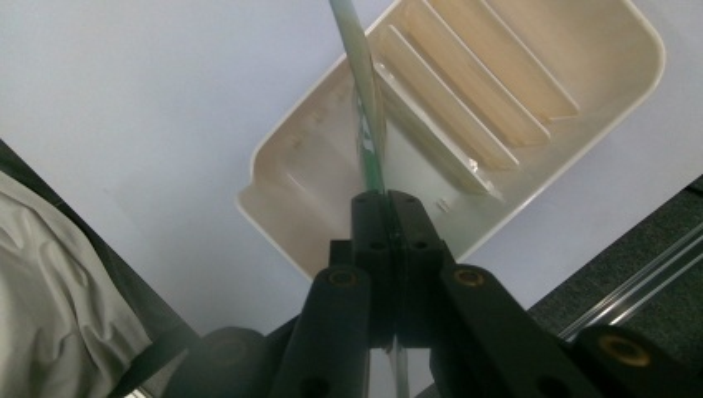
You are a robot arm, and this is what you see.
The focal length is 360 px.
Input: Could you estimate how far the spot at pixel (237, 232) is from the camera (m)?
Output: about 0.317 m
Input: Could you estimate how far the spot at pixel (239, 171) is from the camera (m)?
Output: about 0.308 m
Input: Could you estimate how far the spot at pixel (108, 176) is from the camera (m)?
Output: about 0.318 m
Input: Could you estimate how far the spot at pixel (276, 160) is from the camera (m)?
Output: about 0.292 m
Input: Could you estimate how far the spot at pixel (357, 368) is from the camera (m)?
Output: about 0.051 m
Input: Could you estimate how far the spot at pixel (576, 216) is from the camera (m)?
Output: about 0.296 m
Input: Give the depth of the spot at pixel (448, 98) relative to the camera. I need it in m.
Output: about 0.255 m
